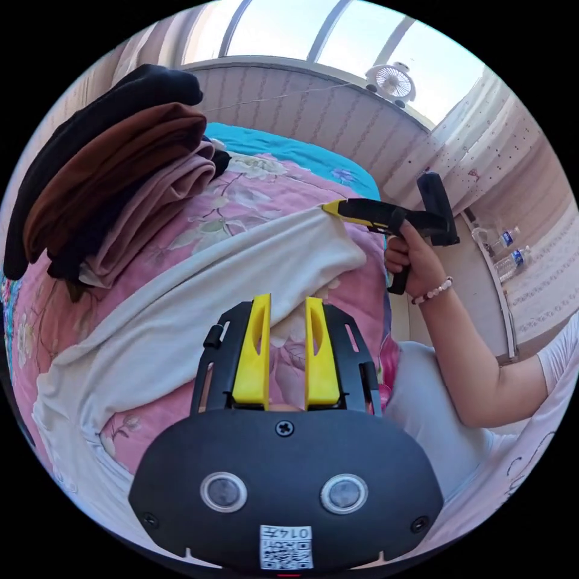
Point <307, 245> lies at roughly 25.9 centimetres from the camera.
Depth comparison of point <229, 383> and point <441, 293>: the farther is point <441, 293>.
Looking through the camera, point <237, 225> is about 25.7 centimetres away.
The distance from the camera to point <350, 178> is 43.5 centimetres.
